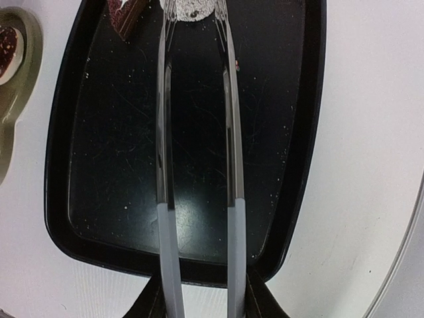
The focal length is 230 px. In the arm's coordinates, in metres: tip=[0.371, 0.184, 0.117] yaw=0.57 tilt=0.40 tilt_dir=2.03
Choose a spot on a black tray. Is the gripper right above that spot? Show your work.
Black tray: pixel (106, 146)
Going straight down, the gripper lands at: (200, 206)
Gap right in the image: about -0.088 m
Gap up in the image: about 0.060 m
Image right, in the arm's axes = (cos(yaw), sin(yaw)) = (cos(0.57), sin(0.57)) = (0.842, 0.540)
Image up, in the arm's axes = (-sin(yaw), cos(yaw)) = (-0.540, 0.842)
Move = gap right * image right + gap up * image up = -0.088 * (0.842, 0.540) + 0.060 * (-0.540, 0.842) = (-0.106, 0.003) m
Target = tip + move = (0.371, 0.184) + (-0.106, 0.003) = (0.265, 0.187) m
Distance to move = sqrt((-0.106)^2 + 0.003^2) = 0.106 m
Lined up (within 0.02 m)? 0.106 >= 0.02, so no
